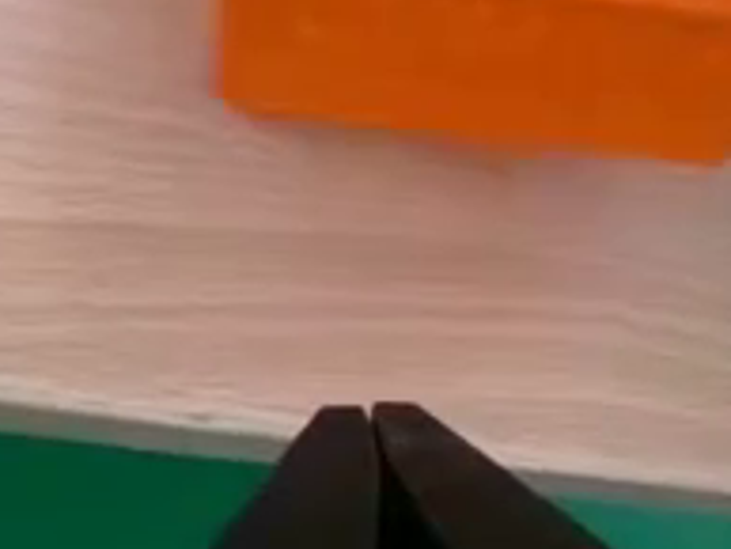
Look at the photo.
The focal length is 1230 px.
Answer this for the image: the point at (706, 384) closer to the camera than the point at (5, 1)? (yes/no)

no

Answer this for the image: the point at (520, 528) closer to the camera than the point at (706, 471)? (yes/no)

yes

Answer this for the image: the point at (475, 297) closer to the camera than the point at (225, 422)? (yes/no)

no

Would the point at (176, 179) be more than 80 mm from the camera in this shot? (yes/no)

yes

